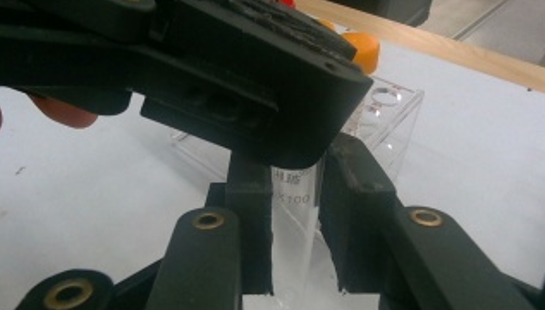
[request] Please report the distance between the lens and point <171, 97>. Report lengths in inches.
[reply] 3.2 in
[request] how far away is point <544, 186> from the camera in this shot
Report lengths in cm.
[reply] 26.4 cm
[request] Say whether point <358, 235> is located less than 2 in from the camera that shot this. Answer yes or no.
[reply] No
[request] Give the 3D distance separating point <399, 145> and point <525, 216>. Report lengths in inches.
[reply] 3.8 in
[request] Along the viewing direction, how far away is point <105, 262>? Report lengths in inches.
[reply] 8.5 in
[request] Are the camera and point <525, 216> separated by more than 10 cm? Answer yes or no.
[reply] Yes
